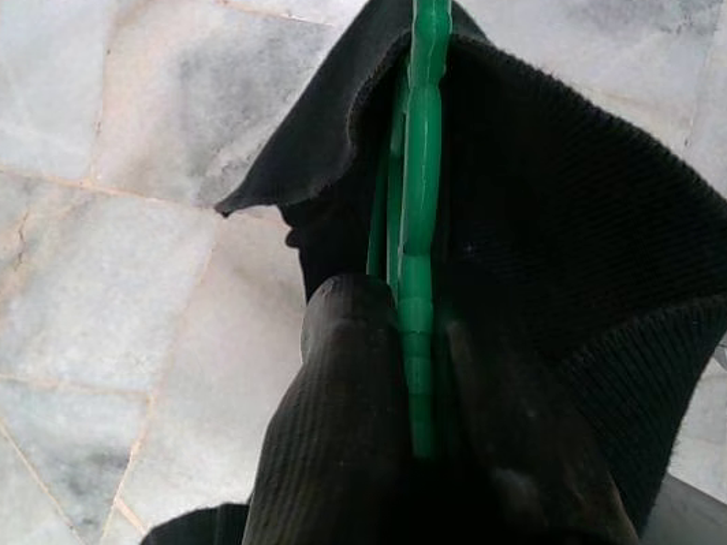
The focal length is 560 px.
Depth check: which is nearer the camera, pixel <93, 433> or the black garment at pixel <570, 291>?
the black garment at pixel <570, 291>
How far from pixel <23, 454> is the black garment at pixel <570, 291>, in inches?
28.6 in
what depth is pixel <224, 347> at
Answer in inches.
25.3 in
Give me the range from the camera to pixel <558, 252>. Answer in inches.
3.5 in
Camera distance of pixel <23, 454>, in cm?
63.9 cm
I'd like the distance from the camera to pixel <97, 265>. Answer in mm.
652 mm
